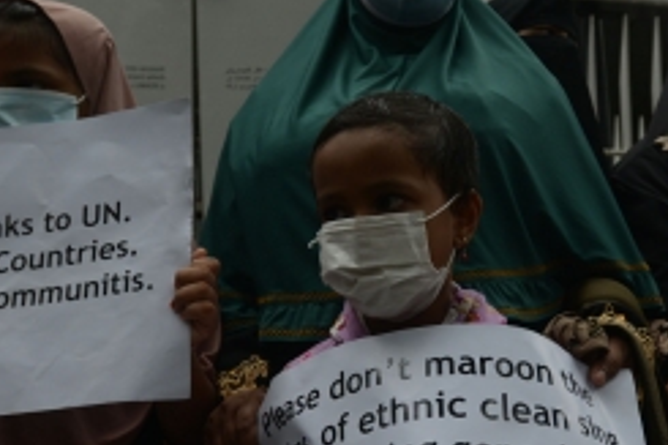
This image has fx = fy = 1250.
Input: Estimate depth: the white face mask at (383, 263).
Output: I'd estimate 3.6 ft.
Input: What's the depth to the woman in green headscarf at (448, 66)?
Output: 4.6 ft, roughly.
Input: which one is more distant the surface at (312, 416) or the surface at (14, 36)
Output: It's the surface at (14, 36).
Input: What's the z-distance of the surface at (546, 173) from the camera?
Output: Roughly 4.3 ft.
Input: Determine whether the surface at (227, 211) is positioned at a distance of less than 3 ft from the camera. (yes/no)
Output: no
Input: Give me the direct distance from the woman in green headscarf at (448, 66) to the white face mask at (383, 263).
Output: Just about 1.3 ft.
